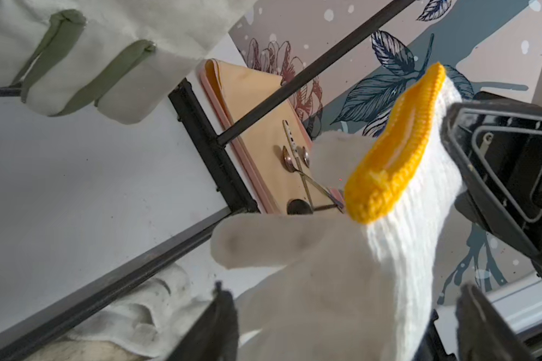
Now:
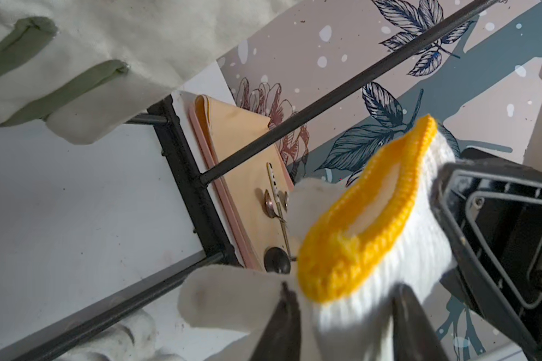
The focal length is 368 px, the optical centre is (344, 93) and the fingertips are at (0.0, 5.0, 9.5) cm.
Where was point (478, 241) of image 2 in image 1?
[484, 167]
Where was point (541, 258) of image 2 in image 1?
out of view
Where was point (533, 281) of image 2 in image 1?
[535, 201]
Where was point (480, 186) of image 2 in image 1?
[485, 121]
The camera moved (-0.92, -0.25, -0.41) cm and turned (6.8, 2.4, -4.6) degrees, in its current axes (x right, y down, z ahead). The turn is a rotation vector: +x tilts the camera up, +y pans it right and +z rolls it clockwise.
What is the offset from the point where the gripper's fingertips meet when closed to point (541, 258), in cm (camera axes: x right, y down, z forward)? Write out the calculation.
Match in image 1: out of view, so can't triangulate
Estimated depth ≈ 15.3 cm
Right of the camera ≈ 8.2 cm
Down from the camera ≈ 6.5 cm
Offset = (right, down, depth) - fingertips = (8.2, 6.5, 15.3) - (0.0, 5.0, 9.5) = (8.2, 1.5, 5.8) cm
Is that point where the fingertips would close? no
